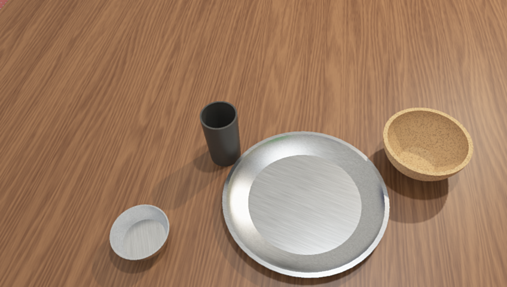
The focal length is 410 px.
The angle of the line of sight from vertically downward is 37°.
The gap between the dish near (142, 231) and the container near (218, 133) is 10 centimeters.
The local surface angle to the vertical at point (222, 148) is 2°.
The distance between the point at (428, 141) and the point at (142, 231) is 38 centimeters.
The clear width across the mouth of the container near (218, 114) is 4 centimeters.
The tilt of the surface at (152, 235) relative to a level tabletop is 0°.
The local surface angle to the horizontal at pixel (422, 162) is 0°.
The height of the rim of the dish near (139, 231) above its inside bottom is 2 centimeters.
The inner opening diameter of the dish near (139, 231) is 6 centimeters.
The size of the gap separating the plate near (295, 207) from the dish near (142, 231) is 6 centimeters.
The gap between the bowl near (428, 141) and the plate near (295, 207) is 2 centimeters.
